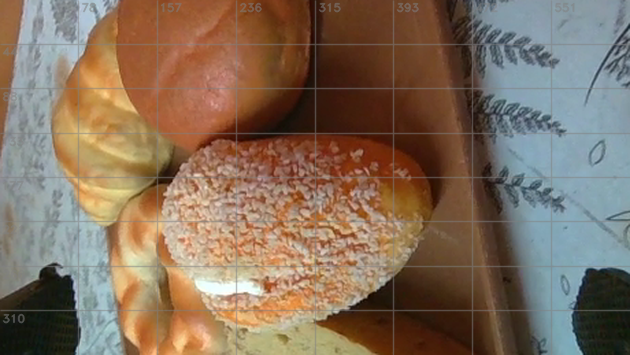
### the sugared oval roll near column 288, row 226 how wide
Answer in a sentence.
The width of the sugared oval roll near column 288, row 226 is 0.05 m.

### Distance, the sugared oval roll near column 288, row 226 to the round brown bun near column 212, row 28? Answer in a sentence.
The sugared oval roll near column 288, row 226 and the round brown bun near column 212, row 28 sit about 0.07 m from each other.

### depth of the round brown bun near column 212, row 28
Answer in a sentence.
Looking through the camera, the round brown bun near column 212, row 28 is about 0.17 m away.

